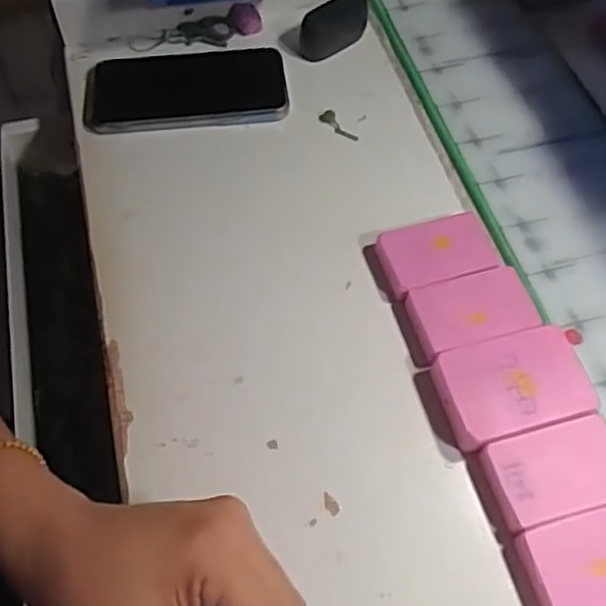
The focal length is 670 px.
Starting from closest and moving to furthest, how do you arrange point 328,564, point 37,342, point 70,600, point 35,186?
1. point 70,600
2. point 328,564
3. point 37,342
4. point 35,186

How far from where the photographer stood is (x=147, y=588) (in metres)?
0.253

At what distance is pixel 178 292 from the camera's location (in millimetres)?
432

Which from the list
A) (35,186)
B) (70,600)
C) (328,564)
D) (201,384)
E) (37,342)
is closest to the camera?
(70,600)

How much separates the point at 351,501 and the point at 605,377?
0.164 m

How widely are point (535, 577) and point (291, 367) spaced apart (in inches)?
6.50

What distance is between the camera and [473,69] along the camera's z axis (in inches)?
20.20

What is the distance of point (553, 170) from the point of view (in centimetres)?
47.5

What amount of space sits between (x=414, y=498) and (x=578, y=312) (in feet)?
0.514

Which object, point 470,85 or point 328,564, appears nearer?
point 328,564

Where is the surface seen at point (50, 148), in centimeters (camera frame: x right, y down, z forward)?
(-21.9, -13.4, 56.8)

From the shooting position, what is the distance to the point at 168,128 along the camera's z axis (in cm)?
48.6

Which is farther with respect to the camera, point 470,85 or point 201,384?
point 470,85

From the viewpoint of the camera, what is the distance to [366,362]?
40.8 centimetres

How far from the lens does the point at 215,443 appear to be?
0.382 m

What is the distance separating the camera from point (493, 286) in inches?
16.22

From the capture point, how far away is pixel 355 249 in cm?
44.5

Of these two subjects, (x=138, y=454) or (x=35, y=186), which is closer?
(x=138, y=454)

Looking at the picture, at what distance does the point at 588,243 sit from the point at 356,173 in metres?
0.159

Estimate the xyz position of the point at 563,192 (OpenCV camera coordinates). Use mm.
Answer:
(178, -77, 465)

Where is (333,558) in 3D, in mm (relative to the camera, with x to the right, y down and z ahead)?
(15, 130, 358)

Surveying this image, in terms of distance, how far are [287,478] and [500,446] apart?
0.115 m

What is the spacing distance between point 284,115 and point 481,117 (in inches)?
5.69
